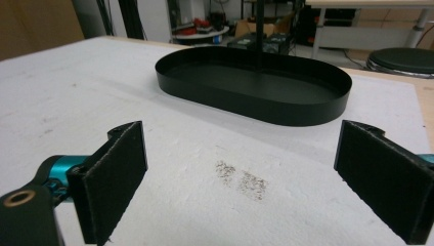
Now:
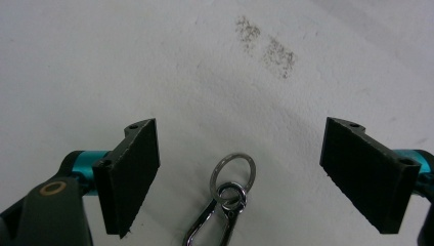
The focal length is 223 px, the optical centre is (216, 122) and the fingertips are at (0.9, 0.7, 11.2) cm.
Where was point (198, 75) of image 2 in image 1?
[186, 206]
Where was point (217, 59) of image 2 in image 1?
[202, 192]
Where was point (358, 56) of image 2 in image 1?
[319, 174]
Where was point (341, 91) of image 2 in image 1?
[312, 203]
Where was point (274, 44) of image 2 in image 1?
[247, 176]
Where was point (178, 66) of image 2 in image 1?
[171, 201]
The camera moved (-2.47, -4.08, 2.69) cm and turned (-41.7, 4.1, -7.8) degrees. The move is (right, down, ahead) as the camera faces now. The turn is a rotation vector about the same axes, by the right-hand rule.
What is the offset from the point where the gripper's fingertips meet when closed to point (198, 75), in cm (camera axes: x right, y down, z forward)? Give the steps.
Same point in image 1: (186, 206)
Lens distortion: small
Corrected for the turn = (186, 206) rotated by (41.7, -4.1, 7.8) degrees = (169, 30)
Shift in y = 30 - 75 = -45 px
Pixels from centre = 30 - 122 = -92 px
Depth = (focal length · move down - pixels from centre · move ahead) / shift = (223 · (-4.08) - (-92) · 2.69) / (-45) = (-909.84 - (-247.48)) / (-45) = -662.36 / (-45) = 14.7 cm
Right of the camera = (x - centre x) · depth / focal length = (198 - 216) · 14.7 / 223 = -1.2 cm
Down from the camera = (y - centre y) · depth / focal length = (75 - 122) · 14.7 / 223 = -3.1 cm
Offset = (right, down, depth) - fingertips = (-1.2, -3.1, 14.7) - (0.9, 0.7, 11.2) = (-2.1, -3.8, 3.5) cm
Is that point where the fingertips would close? no
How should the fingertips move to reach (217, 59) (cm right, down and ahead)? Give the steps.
Same point in image 1: (202, 192)
Lens distortion: small
Corrected for the turn = (202, 192) rotated by (41.7, -4.1, 7.8) degrees = (186, 18)
Shift in y = 18 - 59 = -41 px
Pixels from centre = 18 - 122 = -104 px
Depth = (focal length · move down - pixels from centre · move ahead) / shift = (223 · (-4.08) - (-104) · 2.69) / (-41) = (-909.84 - (-279.76)) / (-41) = -630.08 / (-41) = 15.4 cm
Right of the camera = (x - centre x) · depth / focal length = (217 - 216) · 15.4 / 223 = 0.1 cm
Down from the camera = (y - centre y) · depth / focal length = (59 - 122) · 15.4 / 223 = -4.4 cm
Offset = (right, down, depth) - fingertips = (0.1, -4.4, 15.4) - (0.9, 0.7, 11.2) = (-0.8, -5.1, 4.2) cm
Is that point where the fingertips would close? no
